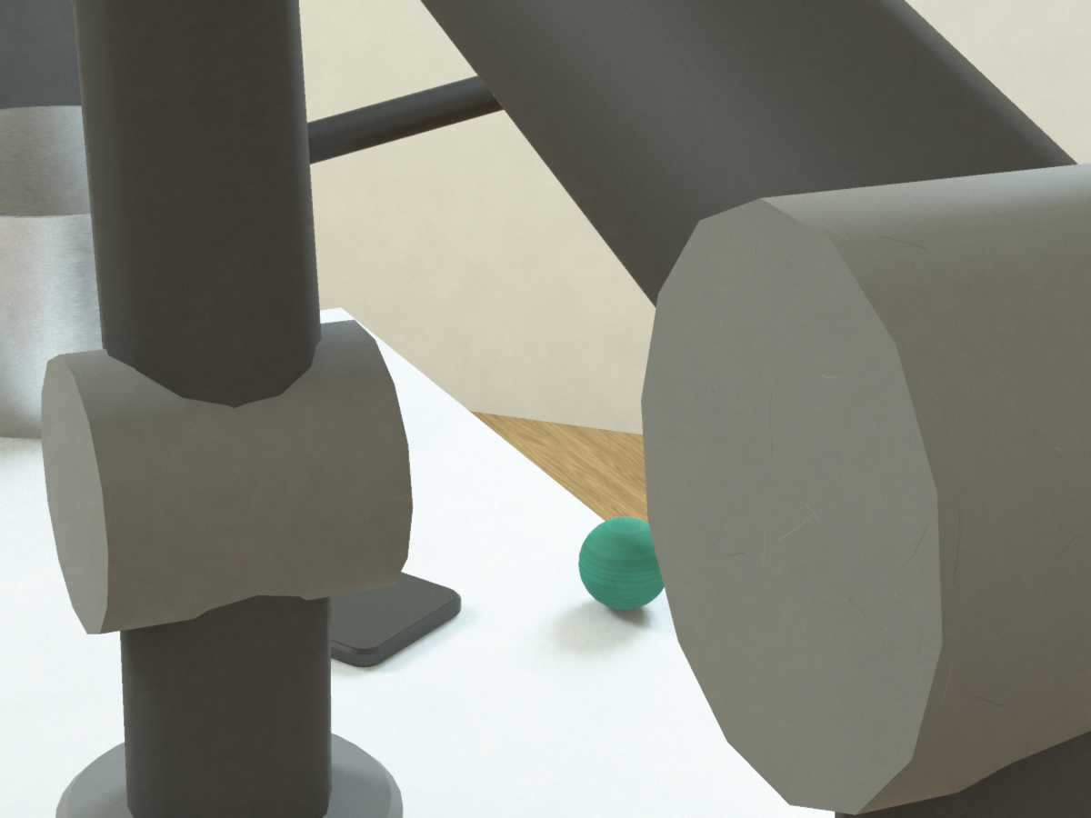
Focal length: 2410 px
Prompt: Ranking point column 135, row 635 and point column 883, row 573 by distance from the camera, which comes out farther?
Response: Point column 135, row 635

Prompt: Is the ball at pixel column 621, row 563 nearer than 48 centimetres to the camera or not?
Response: No

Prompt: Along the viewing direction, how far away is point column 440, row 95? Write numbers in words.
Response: One hundred thirty centimetres

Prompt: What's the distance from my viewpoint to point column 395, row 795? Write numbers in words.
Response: Eighty-three centimetres

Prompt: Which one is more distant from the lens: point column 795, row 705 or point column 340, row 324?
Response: Point column 340, row 324

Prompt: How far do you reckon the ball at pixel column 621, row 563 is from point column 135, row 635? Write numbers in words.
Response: Twenty-nine centimetres

